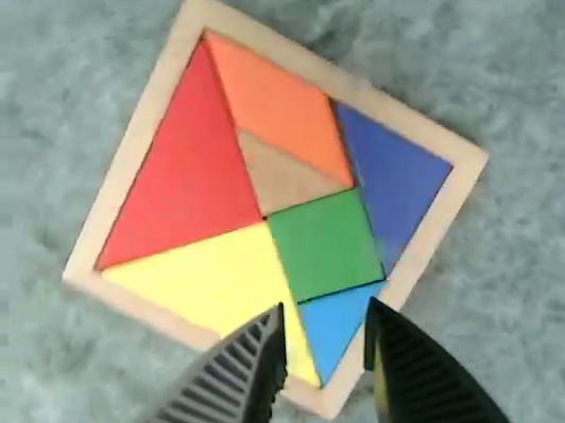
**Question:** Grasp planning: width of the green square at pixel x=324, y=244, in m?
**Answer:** 0.033 m.

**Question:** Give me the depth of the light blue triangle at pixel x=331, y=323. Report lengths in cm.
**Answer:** 17.1 cm.

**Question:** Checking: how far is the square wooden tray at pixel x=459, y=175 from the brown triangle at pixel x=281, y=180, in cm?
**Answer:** 5.9 cm.

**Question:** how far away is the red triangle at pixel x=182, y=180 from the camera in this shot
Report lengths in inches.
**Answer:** 6.5 in.

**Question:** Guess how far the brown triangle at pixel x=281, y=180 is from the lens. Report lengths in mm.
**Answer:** 163 mm.

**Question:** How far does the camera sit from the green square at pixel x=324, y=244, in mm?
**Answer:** 167 mm.

